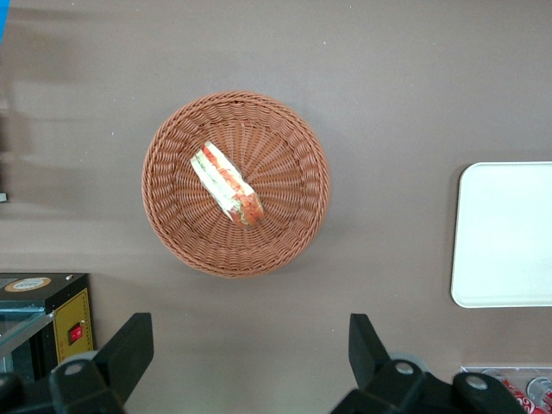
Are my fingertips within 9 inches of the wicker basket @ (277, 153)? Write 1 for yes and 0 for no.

0

